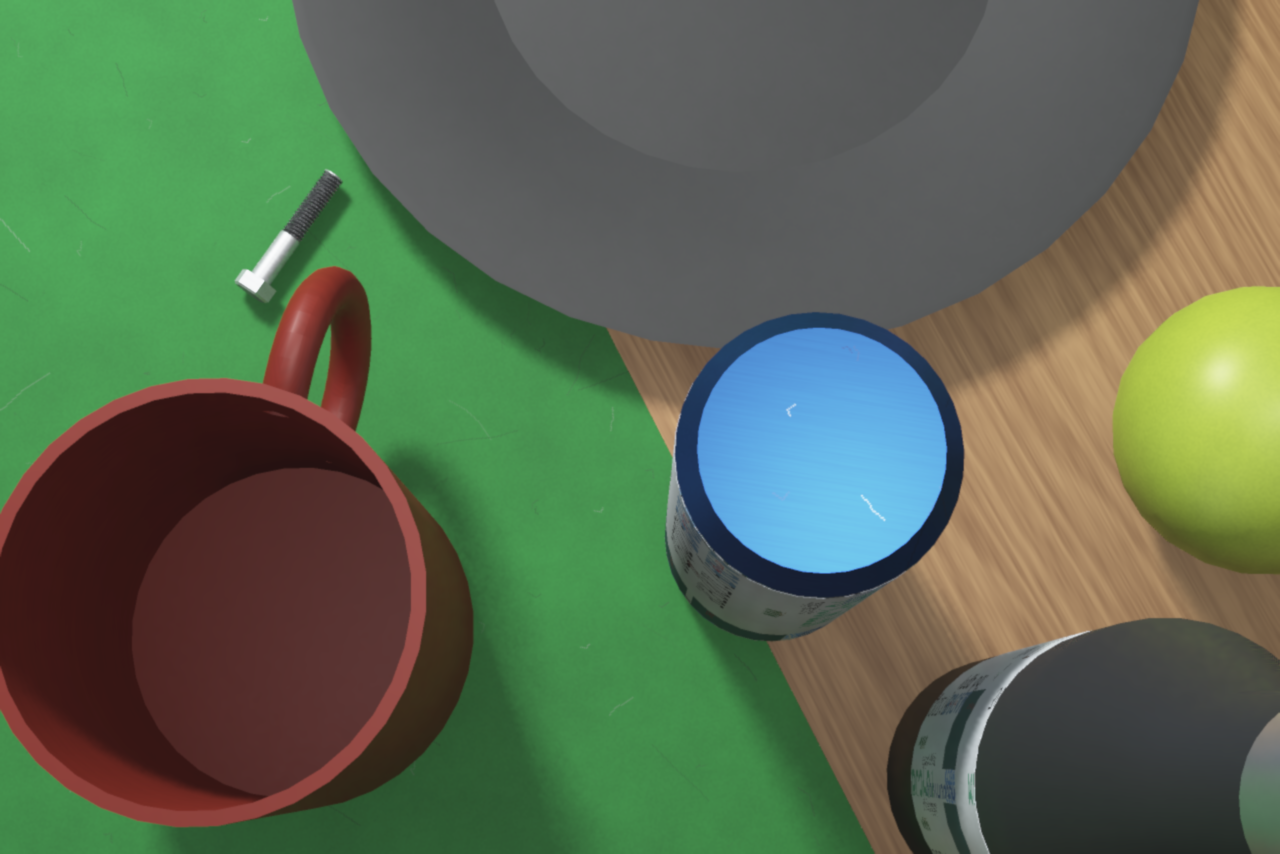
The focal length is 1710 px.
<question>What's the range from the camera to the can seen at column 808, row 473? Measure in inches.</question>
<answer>12.1 in</answer>
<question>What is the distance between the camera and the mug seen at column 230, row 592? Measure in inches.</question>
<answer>17.1 in</answer>
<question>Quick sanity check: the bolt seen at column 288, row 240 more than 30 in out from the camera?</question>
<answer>no</answer>
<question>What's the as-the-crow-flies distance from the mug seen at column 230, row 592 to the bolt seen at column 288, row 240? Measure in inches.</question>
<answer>3.6 in</answer>
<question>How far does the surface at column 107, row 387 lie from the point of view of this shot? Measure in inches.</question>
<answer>17.7 in</answer>
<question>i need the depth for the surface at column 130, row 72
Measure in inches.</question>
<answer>18.3 in</answer>
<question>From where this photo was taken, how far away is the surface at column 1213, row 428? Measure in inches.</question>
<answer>15.2 in</answer>
